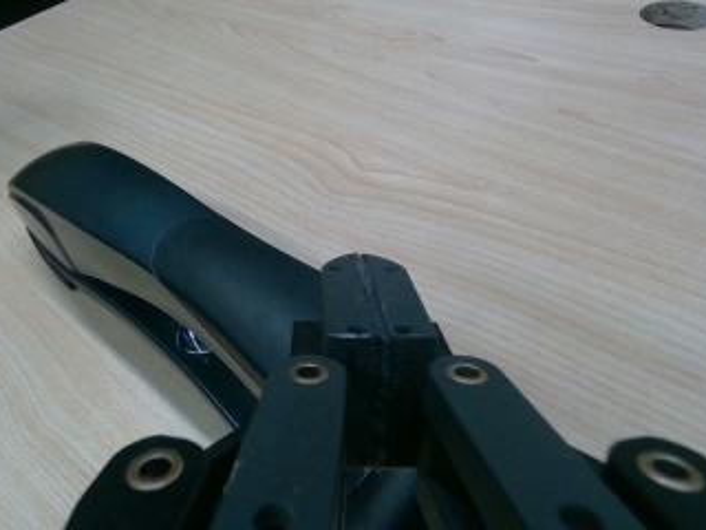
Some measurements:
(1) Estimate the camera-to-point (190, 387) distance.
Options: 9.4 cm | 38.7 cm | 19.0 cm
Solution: 19.0 cm
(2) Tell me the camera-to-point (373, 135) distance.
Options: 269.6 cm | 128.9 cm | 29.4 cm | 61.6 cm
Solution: 29.4 cm
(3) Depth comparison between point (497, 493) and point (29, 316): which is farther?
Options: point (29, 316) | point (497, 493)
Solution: point (29, 316)
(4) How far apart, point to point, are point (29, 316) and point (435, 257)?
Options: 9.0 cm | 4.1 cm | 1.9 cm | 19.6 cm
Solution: 19.6 cm
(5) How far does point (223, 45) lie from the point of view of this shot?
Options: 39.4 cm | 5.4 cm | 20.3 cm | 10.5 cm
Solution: 39.4 cm
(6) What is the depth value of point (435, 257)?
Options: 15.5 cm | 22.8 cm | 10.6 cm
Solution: 22.8 cm
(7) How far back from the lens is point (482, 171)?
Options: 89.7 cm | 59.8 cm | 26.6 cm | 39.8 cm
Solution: 26.6 cm
